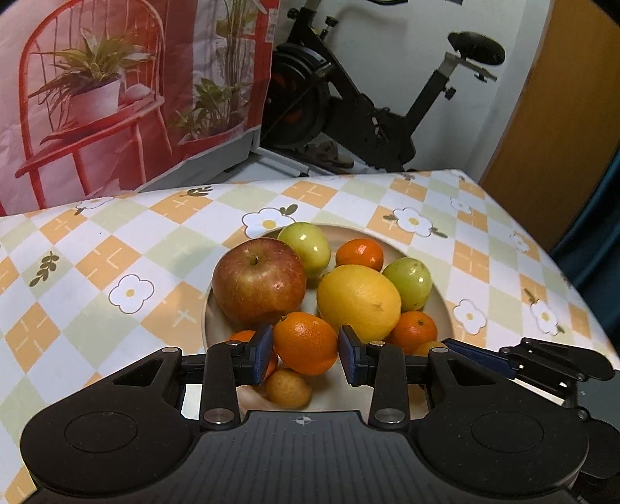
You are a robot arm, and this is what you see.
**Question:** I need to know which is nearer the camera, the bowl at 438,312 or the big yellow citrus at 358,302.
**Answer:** The big yellow citrus.

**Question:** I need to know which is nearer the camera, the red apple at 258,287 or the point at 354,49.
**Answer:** The red apple at 258,287.

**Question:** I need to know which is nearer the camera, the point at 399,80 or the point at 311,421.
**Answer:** The point at 311,421.

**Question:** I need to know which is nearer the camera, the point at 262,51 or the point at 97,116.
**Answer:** The point at 97,116.

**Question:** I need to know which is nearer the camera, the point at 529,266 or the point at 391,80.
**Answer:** The point at 529,266.

